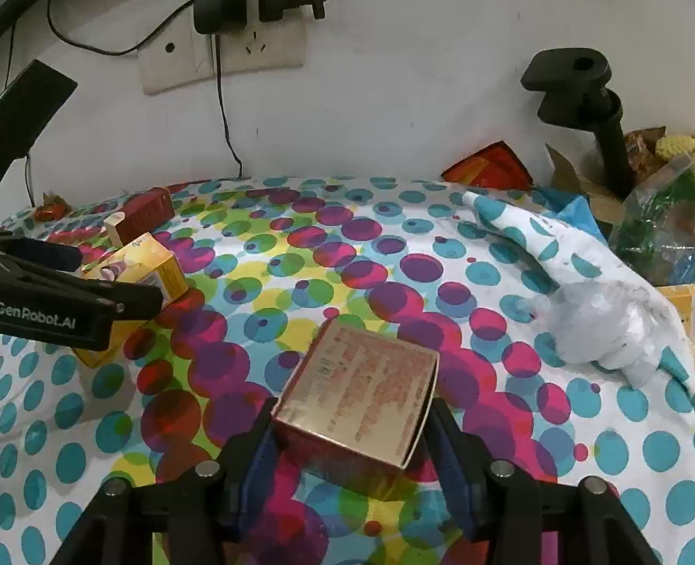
| foreground pick, the white wall located at x=413, y=80 vs the spot at x=297, y=490 | spot at x=297, y=490 |
| the brown-gold cardboard box located at x=359, y=393 distance from viewpoint (inches) | 4 |
| the spot at x=138, y=147 depth (from camera) (inches) | 12 |
| farther target (the spot at x=450, y=525, the spot at x=200, y=180) | spot at x=200, y=180 |
